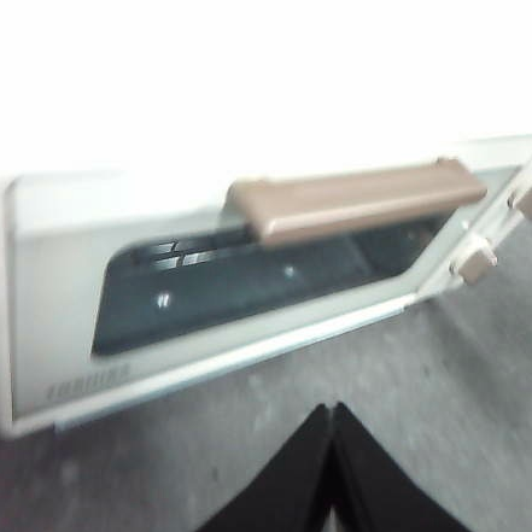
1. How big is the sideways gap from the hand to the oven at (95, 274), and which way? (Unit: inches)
3.7 left
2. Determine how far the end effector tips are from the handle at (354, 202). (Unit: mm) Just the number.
125
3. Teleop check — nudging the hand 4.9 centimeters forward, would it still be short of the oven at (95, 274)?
Yes
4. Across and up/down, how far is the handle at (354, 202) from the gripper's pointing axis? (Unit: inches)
0.3 right, then 0.9 up
